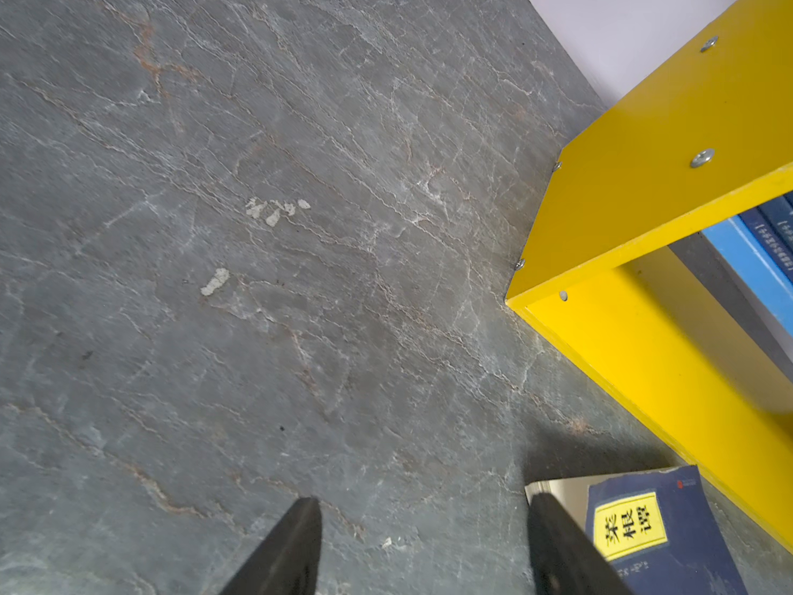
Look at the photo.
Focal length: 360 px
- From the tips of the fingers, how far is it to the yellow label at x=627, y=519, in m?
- approximately 0.219 meters
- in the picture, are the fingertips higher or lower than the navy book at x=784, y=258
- lower
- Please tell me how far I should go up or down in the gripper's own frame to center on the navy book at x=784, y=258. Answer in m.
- up by 0.032 meters
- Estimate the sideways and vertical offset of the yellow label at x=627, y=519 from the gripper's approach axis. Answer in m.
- right by 0.142 meters, then down by 0.137 meters
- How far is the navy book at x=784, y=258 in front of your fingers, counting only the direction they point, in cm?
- approximately 10.4 centimeters
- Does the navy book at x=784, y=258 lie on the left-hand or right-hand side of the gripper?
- right
